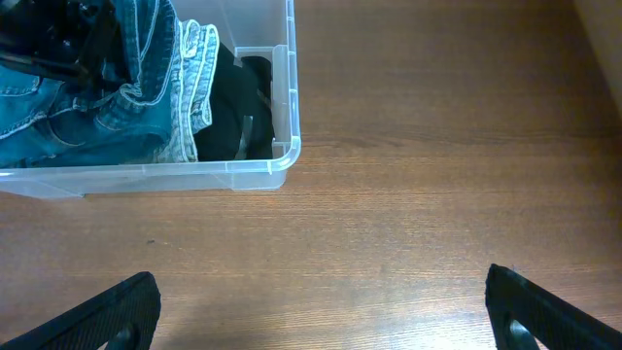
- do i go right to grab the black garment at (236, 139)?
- No
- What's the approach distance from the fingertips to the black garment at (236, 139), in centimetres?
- 28.8 centimetres
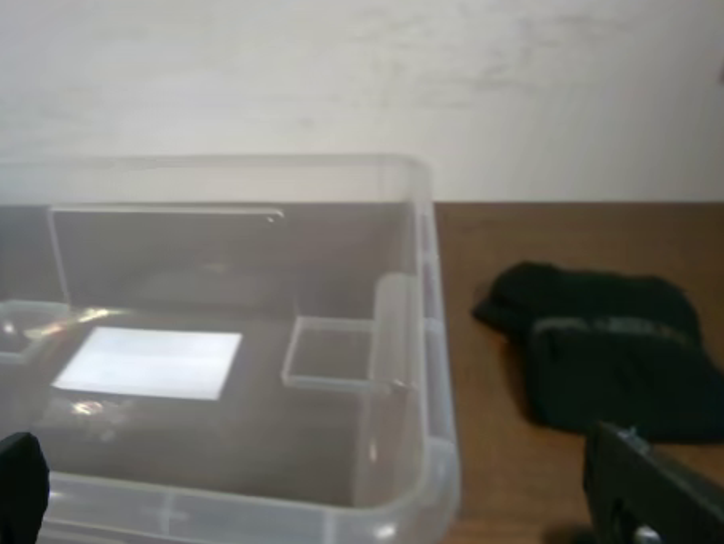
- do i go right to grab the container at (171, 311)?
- No
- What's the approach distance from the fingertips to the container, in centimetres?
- 31.1 centimetres
